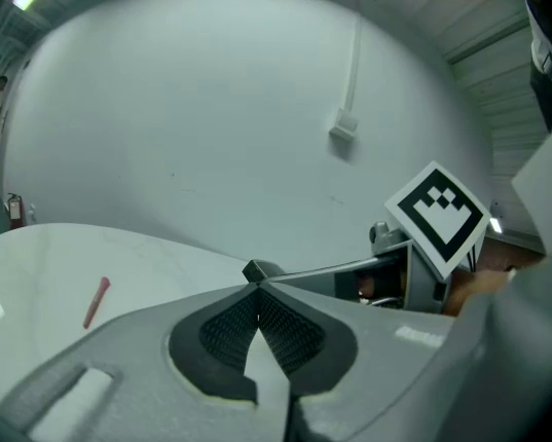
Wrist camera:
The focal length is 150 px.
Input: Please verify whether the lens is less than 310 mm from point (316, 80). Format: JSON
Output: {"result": false}
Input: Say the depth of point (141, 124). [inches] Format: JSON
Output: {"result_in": 15.2}
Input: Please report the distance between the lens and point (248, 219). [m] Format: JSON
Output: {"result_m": 0.509}
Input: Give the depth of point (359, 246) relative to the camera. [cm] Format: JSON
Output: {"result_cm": 60.0}
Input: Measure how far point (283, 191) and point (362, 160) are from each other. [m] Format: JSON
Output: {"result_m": 0.334}
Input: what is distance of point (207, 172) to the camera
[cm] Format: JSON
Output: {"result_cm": 46.0}
